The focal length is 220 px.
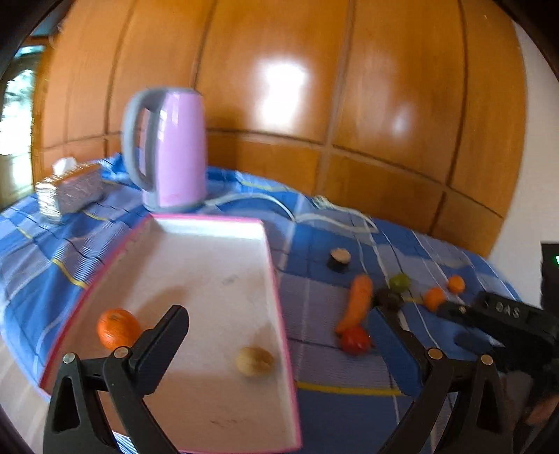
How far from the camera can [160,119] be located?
0.939 feet

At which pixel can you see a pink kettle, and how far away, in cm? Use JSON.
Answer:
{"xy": [171, 150], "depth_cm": 32.3}

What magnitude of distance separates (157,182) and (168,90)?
17.3 cm

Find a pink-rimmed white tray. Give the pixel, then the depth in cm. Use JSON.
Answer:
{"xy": [210, 224], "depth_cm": 31.7}

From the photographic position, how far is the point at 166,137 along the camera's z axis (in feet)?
1.009

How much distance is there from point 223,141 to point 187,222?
12.62 inches

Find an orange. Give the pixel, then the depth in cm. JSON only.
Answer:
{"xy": [117, 328], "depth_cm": 12.2}

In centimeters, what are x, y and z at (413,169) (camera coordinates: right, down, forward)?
(37.5, -20.5, 48.3)

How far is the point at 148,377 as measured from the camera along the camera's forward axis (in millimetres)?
59

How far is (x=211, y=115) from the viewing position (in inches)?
19.24

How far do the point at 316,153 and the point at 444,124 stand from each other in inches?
16.01

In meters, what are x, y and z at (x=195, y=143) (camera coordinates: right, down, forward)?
(-0.155, -0.188, 0.353)

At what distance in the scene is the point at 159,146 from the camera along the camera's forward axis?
0.308 m

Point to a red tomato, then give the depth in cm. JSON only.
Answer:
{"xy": [355, 341], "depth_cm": 17.5}

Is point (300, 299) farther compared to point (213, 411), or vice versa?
point (300, 299)

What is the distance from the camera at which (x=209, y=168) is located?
54.0 centimetres

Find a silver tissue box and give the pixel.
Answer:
(70,190)

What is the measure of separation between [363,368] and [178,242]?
0.289m

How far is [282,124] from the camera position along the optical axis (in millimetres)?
486

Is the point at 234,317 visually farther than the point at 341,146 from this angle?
No

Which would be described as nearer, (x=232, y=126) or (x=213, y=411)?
(x=213, y=411)

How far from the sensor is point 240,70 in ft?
1.383

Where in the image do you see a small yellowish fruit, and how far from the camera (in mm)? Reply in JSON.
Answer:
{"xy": [254, 361], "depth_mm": 138}
